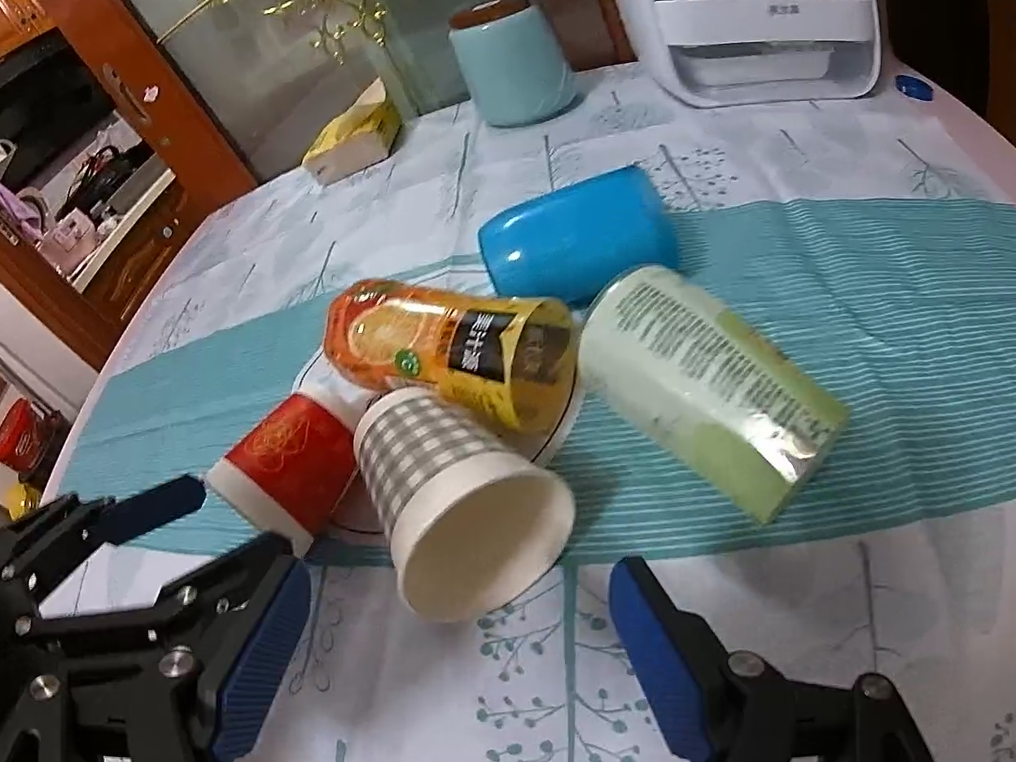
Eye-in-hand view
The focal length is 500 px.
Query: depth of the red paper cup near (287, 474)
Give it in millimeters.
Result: About 221 mm.
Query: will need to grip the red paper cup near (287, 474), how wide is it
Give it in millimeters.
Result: About 56 mm.
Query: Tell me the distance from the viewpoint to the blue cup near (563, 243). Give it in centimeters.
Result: About 23.6 cm.
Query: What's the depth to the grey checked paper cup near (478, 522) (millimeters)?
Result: About 171 mm.
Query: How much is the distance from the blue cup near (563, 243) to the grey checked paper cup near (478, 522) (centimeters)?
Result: About 15.0 cm.
